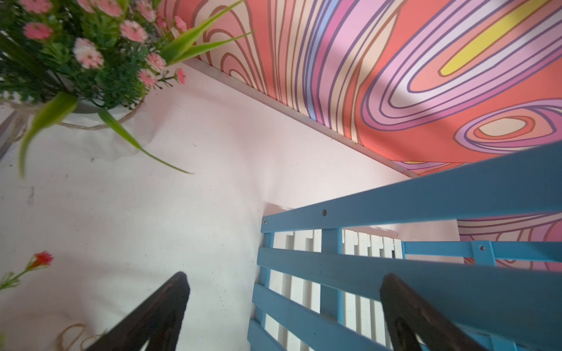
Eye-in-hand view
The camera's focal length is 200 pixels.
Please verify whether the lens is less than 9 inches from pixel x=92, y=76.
Yes.

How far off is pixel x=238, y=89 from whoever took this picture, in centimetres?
33.4 centimetres.

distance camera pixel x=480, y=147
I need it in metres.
0.413 metres.

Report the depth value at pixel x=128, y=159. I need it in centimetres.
22.6 centimetres.

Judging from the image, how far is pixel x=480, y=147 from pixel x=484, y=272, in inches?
19.5 inches.

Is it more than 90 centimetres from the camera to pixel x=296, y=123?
No.

